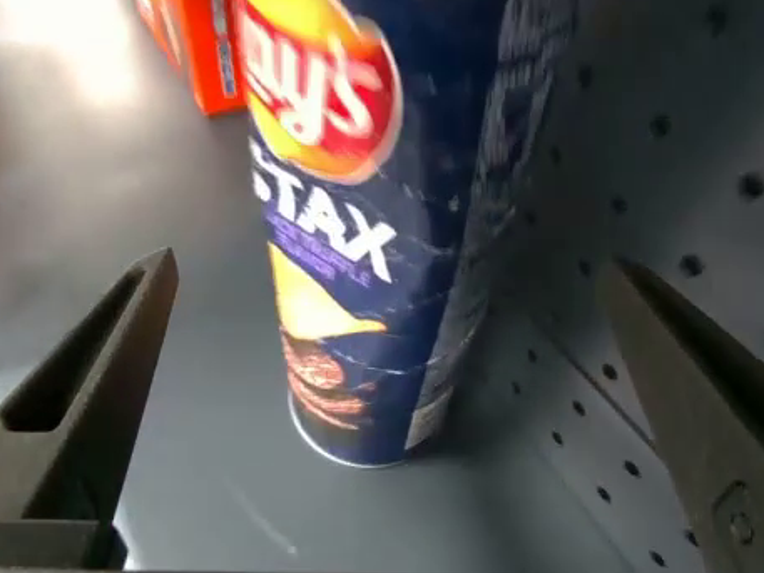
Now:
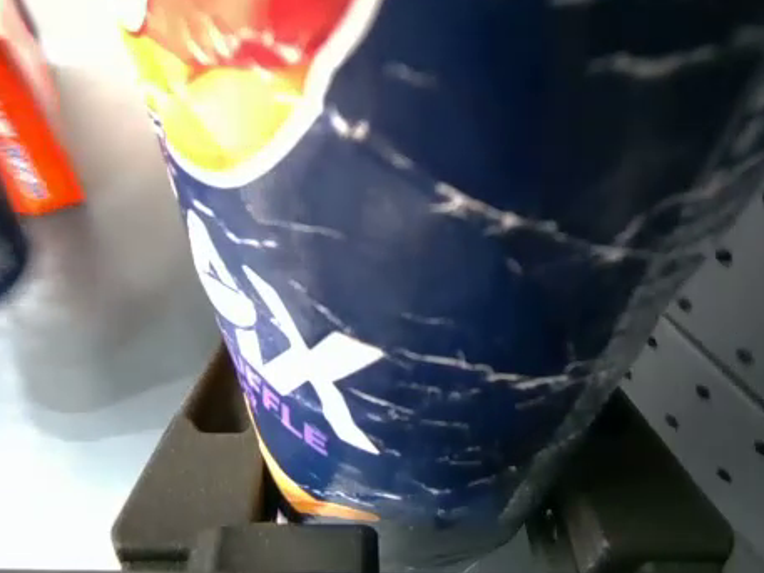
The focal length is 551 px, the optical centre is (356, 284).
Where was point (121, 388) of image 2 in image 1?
out of view
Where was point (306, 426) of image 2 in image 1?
moved
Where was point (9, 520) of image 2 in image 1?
out of view
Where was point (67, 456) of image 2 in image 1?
out of view
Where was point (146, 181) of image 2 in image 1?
[48, 162]
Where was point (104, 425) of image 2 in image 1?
out of view
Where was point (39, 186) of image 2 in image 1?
out of view
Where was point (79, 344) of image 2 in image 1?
out of view
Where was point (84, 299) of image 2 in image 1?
out of view
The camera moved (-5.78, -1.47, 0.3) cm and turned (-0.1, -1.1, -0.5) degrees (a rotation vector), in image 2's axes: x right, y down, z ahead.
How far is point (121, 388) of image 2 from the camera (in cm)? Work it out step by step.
Match in image 1: out of view, so can't triangulate
Estimated depth: about 26.6 cm
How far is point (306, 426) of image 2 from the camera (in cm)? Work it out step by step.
Match in image 1: it moved, so can't triangulate
Estimated depth: about 6.2 cm
